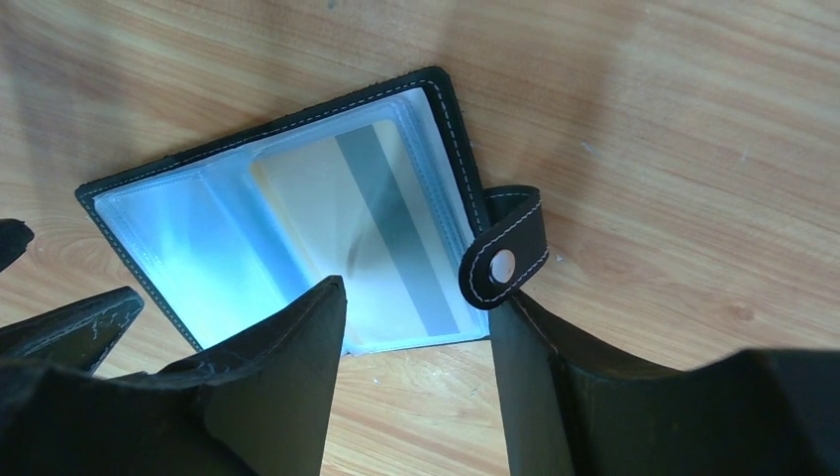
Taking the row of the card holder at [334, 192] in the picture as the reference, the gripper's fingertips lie below it.
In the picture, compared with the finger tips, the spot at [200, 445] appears lower.
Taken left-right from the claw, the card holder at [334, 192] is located 2 cm left.
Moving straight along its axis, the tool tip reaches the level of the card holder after 2 cm.
